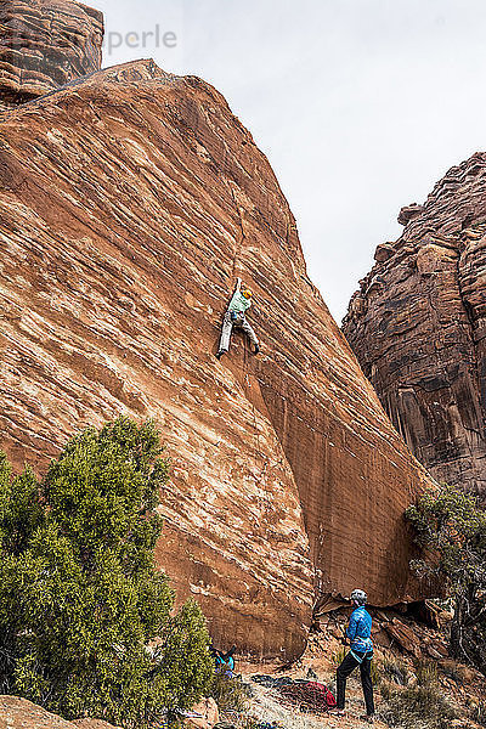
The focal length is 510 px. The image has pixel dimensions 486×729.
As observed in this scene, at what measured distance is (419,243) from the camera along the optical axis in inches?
1822

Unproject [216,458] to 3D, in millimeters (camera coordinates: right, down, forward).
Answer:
(-518, 1866, 10133)

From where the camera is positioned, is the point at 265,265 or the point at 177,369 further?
the point at 265,265

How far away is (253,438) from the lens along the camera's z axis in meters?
11.4

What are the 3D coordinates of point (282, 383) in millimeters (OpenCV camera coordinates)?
(1010, 481, 13070)

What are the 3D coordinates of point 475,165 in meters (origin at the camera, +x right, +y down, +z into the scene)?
(22.91, -19.56, 50.34)

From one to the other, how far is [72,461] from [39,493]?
2.65 ft

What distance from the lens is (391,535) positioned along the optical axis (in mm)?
14766

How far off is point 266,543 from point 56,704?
6.59 m

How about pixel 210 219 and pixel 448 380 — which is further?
pixel 448 380

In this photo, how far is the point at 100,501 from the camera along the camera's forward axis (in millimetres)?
5012

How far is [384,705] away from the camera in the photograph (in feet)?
29.9

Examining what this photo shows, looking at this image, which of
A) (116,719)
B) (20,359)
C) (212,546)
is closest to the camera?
(116,719)

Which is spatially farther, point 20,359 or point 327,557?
point 327,557

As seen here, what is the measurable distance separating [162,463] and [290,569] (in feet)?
18.8

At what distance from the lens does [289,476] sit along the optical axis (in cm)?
1208

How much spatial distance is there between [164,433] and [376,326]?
37648 millimetres

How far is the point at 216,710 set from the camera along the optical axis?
6.62 m

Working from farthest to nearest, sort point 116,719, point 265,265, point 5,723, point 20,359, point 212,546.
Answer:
point 265,265, point 212,546, point 20,359, point 116,719, point 5,723

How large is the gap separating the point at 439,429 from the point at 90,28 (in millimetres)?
33202

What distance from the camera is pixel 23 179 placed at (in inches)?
355

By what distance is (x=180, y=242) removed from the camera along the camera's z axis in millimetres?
11812

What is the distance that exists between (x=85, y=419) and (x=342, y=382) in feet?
29.8
